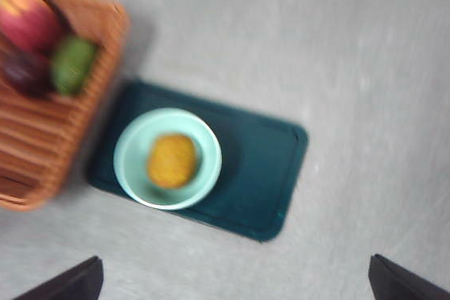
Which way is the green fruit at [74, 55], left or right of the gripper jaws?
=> Easy: left.
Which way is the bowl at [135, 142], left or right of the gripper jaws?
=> Easy: left.
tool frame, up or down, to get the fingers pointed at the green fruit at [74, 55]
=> Move up.
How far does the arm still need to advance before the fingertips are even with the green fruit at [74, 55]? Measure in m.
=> Around 0.387 m to go.
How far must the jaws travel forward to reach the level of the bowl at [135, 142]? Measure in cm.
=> The bowl at [135, 142]: 32.3 cm.
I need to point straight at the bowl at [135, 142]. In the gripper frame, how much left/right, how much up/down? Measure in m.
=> It's 0.122 m to the left and 0.045 m down in the gripper's frame.
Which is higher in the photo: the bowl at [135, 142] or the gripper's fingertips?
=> The bowl at [135, 142] is higher in the photo.
